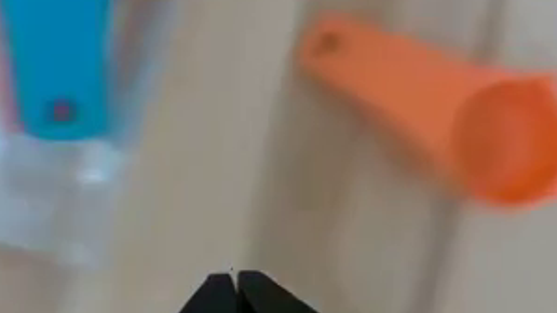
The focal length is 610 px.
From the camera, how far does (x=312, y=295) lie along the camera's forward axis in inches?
11.98

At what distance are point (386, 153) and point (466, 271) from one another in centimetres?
7.7

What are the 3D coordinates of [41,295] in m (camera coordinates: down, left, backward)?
(0.065, 0.111, -0.267)

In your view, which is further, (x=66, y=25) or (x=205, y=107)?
(x=205, y=107)

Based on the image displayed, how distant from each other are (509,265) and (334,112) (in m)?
0.13

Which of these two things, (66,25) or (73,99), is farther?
(73,99)

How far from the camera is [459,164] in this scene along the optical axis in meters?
0.28

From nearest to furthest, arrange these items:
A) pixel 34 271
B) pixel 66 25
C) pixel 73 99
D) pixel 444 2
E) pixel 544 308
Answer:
pixel 66 25
pixel 73 99
pixel 34 271
pixel 444 2
pixel 544 308

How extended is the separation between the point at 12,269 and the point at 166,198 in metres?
0.08

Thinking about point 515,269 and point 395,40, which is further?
point 515,269

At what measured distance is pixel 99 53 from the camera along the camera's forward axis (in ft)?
0.70

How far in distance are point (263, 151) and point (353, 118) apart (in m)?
0.05

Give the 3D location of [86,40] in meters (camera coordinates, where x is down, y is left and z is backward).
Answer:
(-0.041, 0.068, -0.207)

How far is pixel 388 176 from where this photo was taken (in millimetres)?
310

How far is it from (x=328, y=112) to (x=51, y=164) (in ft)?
0.44

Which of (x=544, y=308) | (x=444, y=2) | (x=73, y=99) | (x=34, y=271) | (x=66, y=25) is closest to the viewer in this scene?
(x=66, y=25)

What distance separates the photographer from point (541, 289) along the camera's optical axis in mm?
340

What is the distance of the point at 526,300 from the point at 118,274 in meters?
0.21

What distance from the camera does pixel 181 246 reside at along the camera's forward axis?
0.931 feet

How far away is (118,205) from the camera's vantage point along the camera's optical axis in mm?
273

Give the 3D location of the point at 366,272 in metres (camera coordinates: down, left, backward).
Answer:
(0.059, -0.042, -0.311)

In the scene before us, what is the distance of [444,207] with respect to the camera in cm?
32.0

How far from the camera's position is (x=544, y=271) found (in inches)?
13.36
